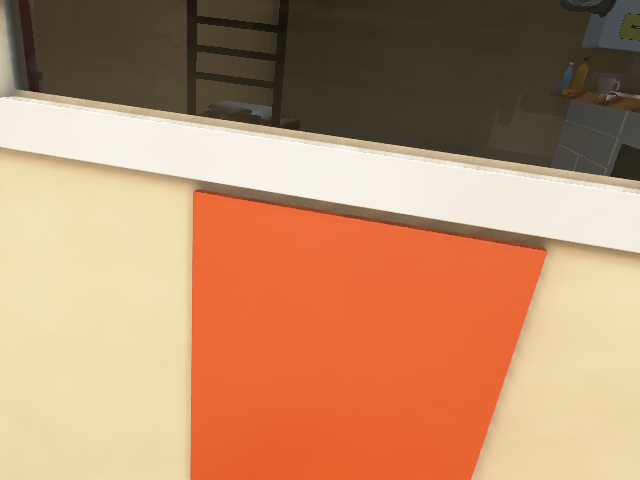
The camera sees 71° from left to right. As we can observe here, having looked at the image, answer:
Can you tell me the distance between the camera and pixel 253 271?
46.8 cm

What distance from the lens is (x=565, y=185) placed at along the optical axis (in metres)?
0.374

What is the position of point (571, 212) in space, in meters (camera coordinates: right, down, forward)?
(0.212, -0.023, 0.381)

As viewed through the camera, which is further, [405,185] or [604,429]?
[604,429]

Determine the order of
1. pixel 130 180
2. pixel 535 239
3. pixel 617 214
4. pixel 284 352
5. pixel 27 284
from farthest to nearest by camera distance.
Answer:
pixel 27 284, pixel 284 352, pixel 130 180, pixel 535 239, pixel 617 214

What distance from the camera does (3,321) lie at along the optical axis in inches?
22.45

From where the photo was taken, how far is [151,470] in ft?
2.034

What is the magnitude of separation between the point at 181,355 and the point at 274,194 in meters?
0.238

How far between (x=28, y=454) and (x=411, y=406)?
1.847 ft

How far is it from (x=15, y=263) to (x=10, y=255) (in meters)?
0.011

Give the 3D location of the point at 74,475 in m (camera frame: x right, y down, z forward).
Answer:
(-0.356, 0.341, 0.653)

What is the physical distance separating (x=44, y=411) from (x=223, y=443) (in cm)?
26.2

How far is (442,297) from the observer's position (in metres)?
0.440

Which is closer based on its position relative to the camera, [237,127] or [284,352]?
[237,127]

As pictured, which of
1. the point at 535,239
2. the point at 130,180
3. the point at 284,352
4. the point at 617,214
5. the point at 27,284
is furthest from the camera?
the point at 27,284

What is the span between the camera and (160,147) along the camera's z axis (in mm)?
427

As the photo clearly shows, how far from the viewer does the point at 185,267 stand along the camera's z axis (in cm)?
49.3

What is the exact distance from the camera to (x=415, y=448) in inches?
20.17

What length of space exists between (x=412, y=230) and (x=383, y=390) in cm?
18.7

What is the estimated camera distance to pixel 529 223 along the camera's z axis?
0.390 metres

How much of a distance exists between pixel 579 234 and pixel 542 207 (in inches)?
1.58

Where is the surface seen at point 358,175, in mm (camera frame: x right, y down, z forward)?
(34, -58, 402)
